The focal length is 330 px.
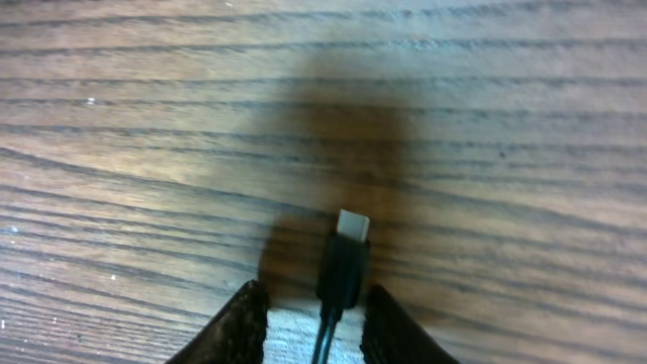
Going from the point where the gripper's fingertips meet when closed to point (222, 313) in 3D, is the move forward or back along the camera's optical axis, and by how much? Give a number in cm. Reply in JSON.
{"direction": "back", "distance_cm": 2.6}

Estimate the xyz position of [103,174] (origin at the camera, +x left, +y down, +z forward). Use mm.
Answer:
(67, -2, 100)

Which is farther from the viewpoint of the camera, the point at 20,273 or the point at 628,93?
the point at 20,273

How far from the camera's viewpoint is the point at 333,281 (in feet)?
0.298

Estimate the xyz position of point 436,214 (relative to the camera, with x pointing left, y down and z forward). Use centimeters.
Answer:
(-3.2, 1.0, 9.1)

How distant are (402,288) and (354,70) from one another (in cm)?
6.3

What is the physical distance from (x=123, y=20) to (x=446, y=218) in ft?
0.348

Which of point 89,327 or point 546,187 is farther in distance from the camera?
point 89,327

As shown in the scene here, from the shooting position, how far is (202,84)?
0.092 meters

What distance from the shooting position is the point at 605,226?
0.285 feet

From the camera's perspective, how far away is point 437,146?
8.8 cm

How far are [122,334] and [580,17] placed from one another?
0.162 meters

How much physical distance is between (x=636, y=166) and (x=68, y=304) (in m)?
0.175

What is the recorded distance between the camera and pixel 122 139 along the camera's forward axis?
97mm

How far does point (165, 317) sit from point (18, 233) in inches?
2.21

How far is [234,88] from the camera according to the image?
91mm

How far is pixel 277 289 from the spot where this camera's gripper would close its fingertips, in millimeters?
14

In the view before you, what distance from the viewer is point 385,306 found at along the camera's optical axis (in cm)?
7.7

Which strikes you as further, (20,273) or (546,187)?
(20,273)

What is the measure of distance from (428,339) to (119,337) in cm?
10.3

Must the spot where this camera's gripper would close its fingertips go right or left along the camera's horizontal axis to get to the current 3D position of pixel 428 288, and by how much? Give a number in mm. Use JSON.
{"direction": "right", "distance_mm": 32}

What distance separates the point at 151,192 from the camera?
9.9 centimetres

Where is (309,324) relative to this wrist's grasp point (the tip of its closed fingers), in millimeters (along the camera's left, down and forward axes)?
(3, 10, 6)

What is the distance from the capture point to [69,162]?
10.1 cm

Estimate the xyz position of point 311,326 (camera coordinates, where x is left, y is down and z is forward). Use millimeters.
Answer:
(3, 45, 101)
